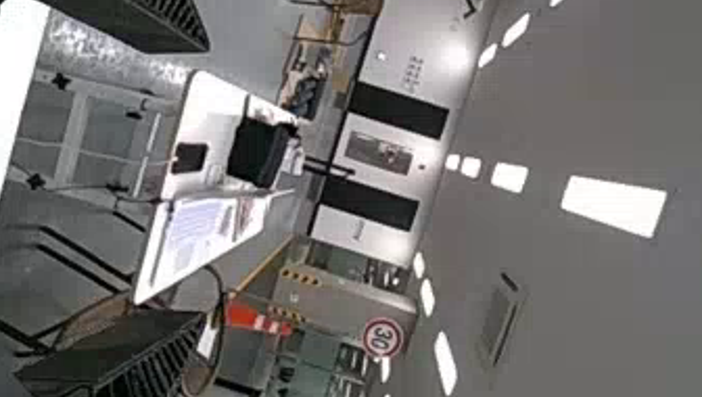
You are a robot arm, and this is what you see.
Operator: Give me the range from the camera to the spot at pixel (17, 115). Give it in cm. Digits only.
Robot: 53.2
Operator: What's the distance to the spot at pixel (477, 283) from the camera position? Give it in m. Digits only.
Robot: 5.165
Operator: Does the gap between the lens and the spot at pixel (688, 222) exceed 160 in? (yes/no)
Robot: No.
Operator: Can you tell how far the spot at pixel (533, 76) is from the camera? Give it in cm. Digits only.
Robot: 533.4
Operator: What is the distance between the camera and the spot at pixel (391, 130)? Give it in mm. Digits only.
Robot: 9343
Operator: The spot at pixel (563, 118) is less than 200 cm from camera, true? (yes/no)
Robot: No.
